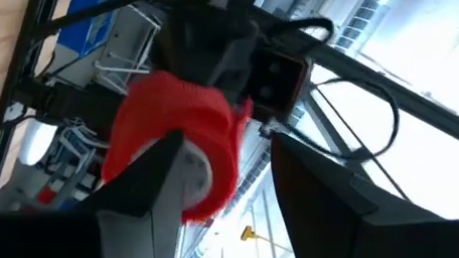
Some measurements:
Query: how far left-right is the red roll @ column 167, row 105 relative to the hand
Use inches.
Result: Something like 0.9 in to the left.
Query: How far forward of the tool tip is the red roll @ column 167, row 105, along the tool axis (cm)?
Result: Around 1.5 cm to go.
